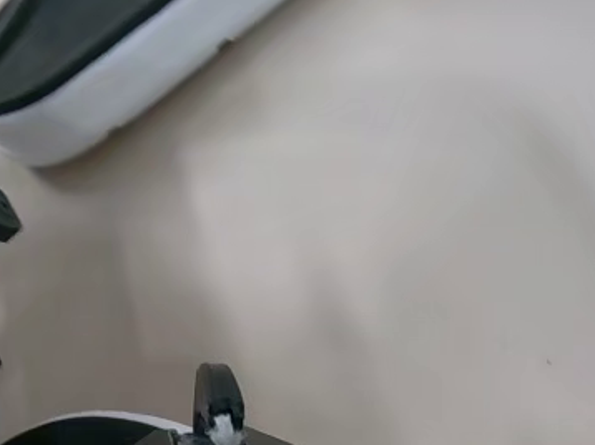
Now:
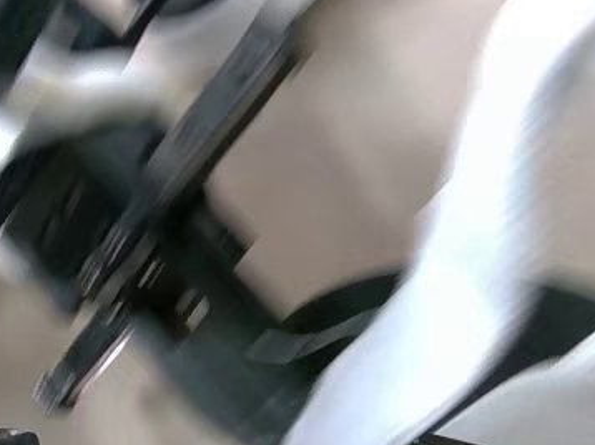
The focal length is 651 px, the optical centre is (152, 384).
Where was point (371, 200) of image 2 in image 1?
[134, 340]
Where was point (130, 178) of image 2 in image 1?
out of view
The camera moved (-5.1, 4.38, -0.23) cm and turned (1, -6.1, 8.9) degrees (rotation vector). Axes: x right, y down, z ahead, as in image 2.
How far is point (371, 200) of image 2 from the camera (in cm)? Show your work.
In image 1: (134, 340)
Lens distortion: small
Without the rotation = (134, 340) rotated by (-1, 6.1, -8.9) degrees = (197, 349)
Shift in x = 197 − 371 = -174 px
Pixels from centre = 197 − 152 = 45 px
Depth = (focal length × move right − pixels from centre × move ahead) / shift = (651 × (-5.1) − 45 × (-0.23)) / (-174) = (-3320.1 − (-10.35)) / (-174) = -3309.75 / (-174) = 19.0 cm
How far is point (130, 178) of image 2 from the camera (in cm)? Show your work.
In image 1: out of view, so can't triangulate
Depth ≈ 14.4 cm
